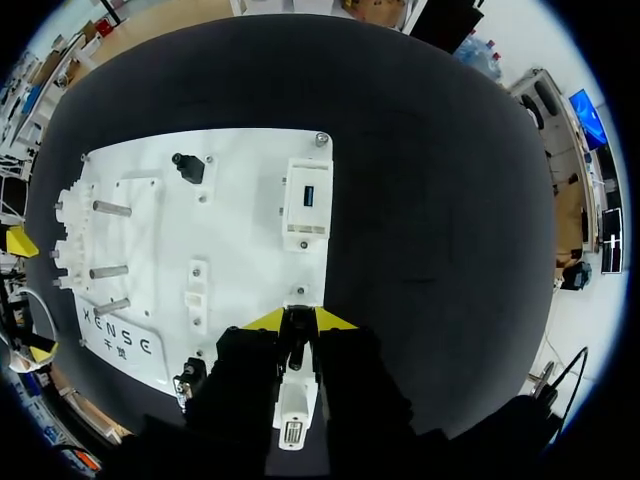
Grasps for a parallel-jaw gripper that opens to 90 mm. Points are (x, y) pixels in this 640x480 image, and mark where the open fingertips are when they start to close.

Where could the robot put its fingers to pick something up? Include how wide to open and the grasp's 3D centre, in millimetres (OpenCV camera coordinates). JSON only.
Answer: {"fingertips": [[270, 199], [343, 203]], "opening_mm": 50, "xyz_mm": [-1, -22, 142]}

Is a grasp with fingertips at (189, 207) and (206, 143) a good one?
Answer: Yes

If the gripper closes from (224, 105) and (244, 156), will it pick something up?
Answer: No

